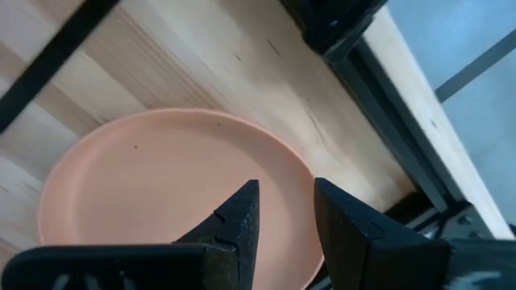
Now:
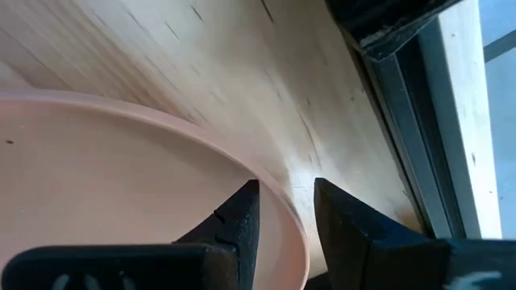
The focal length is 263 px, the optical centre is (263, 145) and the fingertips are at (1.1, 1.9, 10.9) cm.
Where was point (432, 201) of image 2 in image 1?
[413, 164]
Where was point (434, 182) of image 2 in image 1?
[407, 146]
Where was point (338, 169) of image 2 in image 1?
[337, 144]
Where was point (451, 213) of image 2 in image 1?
[432, 175]
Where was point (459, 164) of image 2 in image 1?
[417, 131]
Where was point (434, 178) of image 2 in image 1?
[406, 142]
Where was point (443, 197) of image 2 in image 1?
[419, 159]
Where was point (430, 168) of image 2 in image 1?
[400, 136]
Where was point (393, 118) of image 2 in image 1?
[361, 100]
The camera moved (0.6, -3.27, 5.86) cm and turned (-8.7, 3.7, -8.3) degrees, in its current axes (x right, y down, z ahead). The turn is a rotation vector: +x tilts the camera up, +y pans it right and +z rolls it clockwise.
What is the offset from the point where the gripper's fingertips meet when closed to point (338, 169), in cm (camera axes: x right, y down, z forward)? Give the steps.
Same point in image 1: (337, 144)
Lens distortion: small
With the camera's turn undone = (337, 144) rotated by (8.7, -3.7, 8.3) degrees = (322, 114)
Parallax in y = 114 - 169 = -55 px
Pixels from centre = 114 - 145 = -31 px
Depth = (focal length × move down - pixels from centre × move ahead) / parallax = (263 × (-3.27) - (-31) × 5.86) / (-55) = (-860.01 - (-181.66)) / (-55) = -678.35 / (-55) = 12.3 cm
Right of the camera = (x - centre x) × depth / focal length = (338 - 263) × 12.3 / 263 = 3.5 cm
Down from the camera = (y - centre y) × depth / focal length = (169 - 145) × 12.3 / 263 = 1.1 cm
From the fingertips = (right, down, depth) - fingertips = (3.5, 1.1, 12.3) - (1.1, 1.9, 10.9) = (2.4, -0.8, 1.4) cm
Would the fingertips close on that exact spot? no
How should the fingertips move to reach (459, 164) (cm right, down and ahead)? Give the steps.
Same point in image 1: (417, 131)
Lens distortion: small
With the camera's turn undone = (417, 131) rotated by (8.7, -3.7, 8.3) degrees = (400, 113)
Parallax in x = 400 - 459 = -59 px
Pixels from centre = 400 - 263 = 137 px
Depth = (focal length × move right - pixels from centre × move ahead) / parallax = (263 × 0.6 - 137 × 5.86) / (-59) = (157.8 - 802.82) / (-59) = -645.02 / (-59) = 10.9 cm
Right of the camera = (x - centre x) × depth / focal length = (459 - 263) × 10.9 / 263 = 8.1 cm
Down from the camera = (y - centre y) × depth / focal length = (164 - 145) × 10.9 / 263 = 0.8 cm
From the fingertips = (right, down, depth) - fingertips = (8.1, 0.8, 10.9) - (1.1, 1.9, 10.9) = (7.0, -1.1, 0.0) cm
Would the fingertips close on that exact spot? no
